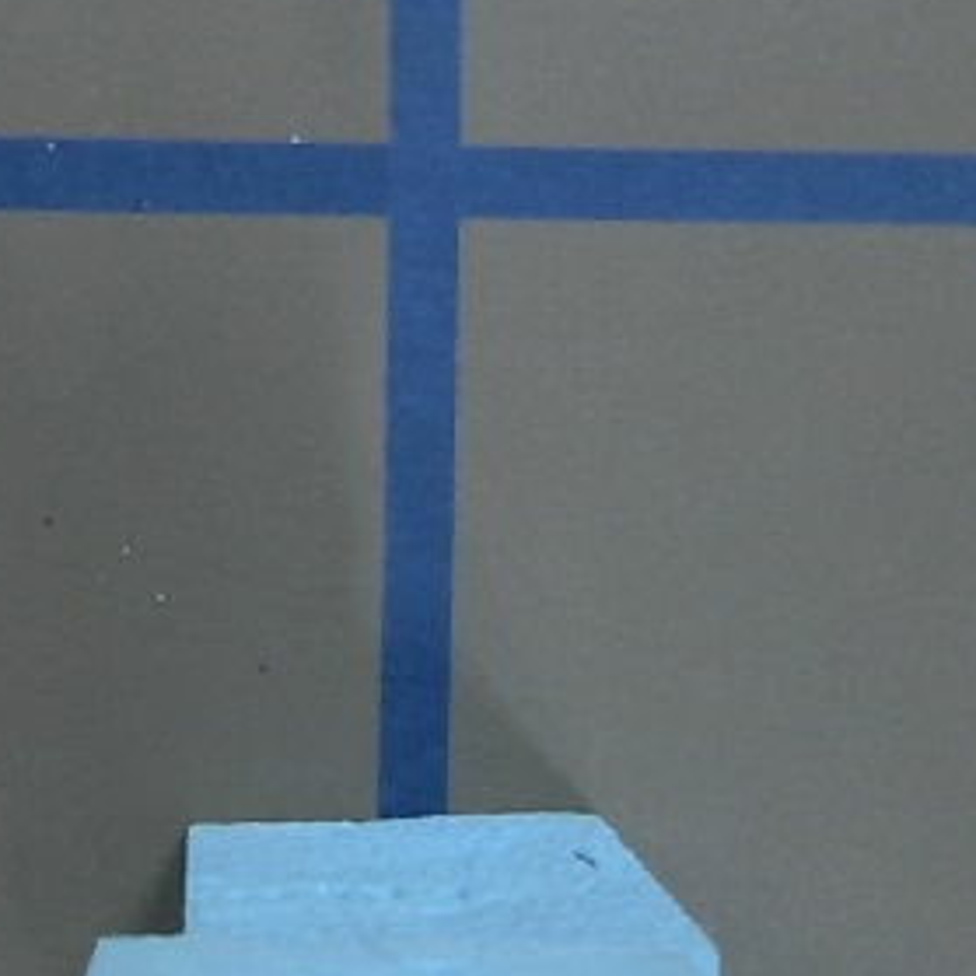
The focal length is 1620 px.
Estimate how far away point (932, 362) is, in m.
0.231
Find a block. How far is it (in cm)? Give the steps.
Pixel: (477, 872)
Opposite edges: (192, 855), (672, 900)
Apparent span = sqrt((672 - 192)^2 + (900 - 855)^2) = 482 px
Real span: about 6.2 cm
Distance = focal length * real span / apparent span = 1620 * 6.2 / 482 = 20.8 cm
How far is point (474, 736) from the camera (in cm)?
23.0
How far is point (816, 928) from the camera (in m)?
0.234
